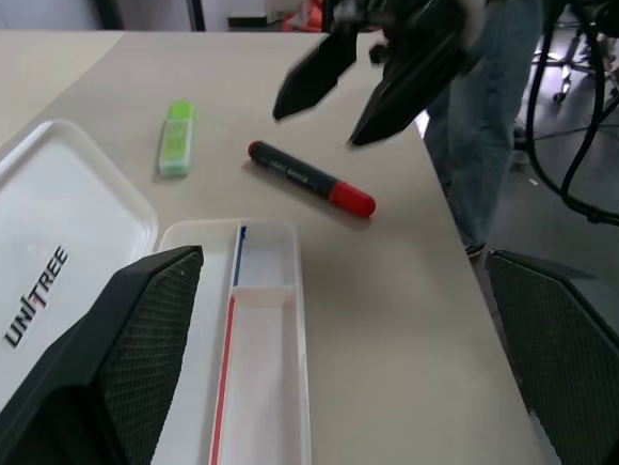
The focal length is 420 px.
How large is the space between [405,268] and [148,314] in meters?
0.216

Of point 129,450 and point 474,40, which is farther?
point 474,40

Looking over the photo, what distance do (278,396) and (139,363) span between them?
0.444 feet

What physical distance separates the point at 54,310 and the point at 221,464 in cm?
9.3

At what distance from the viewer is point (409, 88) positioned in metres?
0.200

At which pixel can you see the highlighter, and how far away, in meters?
(176, 138), 0.366 meters

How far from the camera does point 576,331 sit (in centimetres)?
6.8

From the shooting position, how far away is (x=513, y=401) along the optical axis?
0.197m

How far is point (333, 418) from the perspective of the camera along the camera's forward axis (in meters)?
0.189

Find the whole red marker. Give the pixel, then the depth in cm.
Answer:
(311, 179), 31.9 cm

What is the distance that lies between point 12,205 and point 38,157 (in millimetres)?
28

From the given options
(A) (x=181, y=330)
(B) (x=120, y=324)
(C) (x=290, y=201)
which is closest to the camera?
(B) (x=120, y=324)

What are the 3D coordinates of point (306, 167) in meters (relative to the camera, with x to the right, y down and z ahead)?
(-0.002, -0.050, 0.325)

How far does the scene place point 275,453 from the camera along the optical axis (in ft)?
0.563

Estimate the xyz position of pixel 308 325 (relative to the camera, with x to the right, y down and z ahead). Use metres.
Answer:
(0.000, 0.051, 0.230)

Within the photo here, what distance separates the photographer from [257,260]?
0.262 m

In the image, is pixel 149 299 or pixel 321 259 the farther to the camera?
pixel 321 259

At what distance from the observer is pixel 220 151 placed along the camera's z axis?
37.9 cm

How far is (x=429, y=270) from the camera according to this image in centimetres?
26.7
